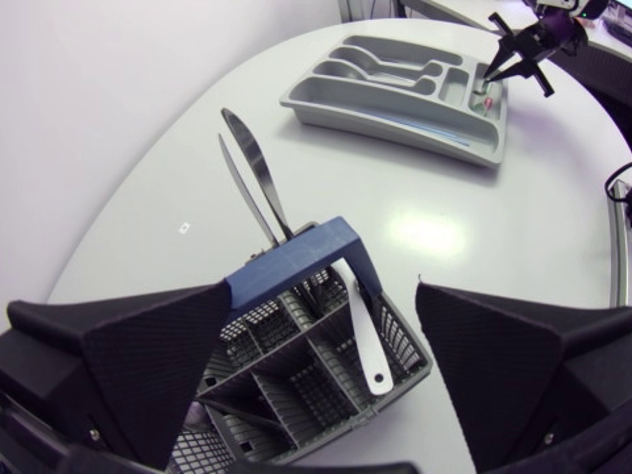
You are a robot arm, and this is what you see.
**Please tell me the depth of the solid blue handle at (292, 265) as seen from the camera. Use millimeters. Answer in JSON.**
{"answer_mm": 126}

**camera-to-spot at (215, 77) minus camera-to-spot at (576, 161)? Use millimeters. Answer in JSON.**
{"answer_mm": 348}

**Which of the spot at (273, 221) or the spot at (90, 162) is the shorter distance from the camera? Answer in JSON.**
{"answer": "spot at (273, 221)"}

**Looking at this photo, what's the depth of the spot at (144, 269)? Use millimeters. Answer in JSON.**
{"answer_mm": 417}

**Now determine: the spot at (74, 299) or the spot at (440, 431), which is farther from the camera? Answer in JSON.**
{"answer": "spot at (74, 299)"}

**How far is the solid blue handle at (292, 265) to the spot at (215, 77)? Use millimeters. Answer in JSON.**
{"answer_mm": 759}

